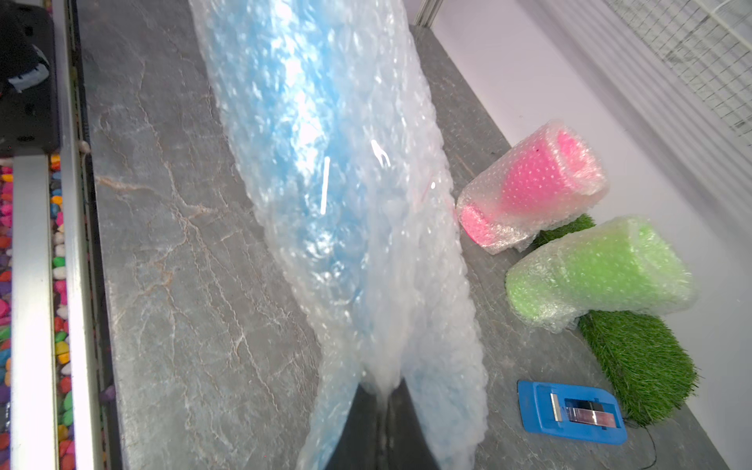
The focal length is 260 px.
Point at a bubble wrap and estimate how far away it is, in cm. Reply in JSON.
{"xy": [544, 183], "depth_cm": 29.8}
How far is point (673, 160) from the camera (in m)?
0.426
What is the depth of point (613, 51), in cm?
46.3
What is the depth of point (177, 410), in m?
0.212
